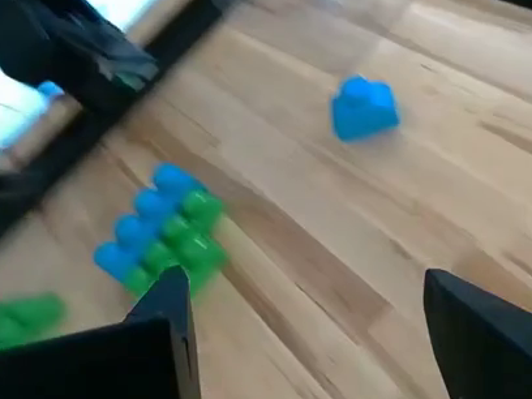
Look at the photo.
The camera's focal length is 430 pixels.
Input: Tell me the width of the blue block at (365, 115) in the real world.
Output: Something like 2.3 inches.
Input: What is the depth value of the blue block at (365, 115)?
Output: That's 16.0 inches.
